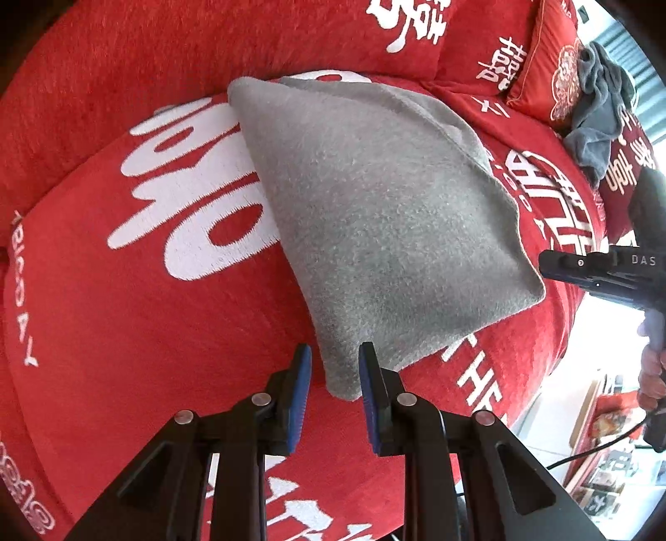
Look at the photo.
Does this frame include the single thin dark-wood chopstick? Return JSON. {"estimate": false}
Distance, pixel <540, 255> to pixel <385, 87>? Give it in mm. A rough figure will do. Return JSON. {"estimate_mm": 225}
Point to a grey folded cloth, then give the depth in mm. Return JSON. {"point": [375, 217], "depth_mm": 144}
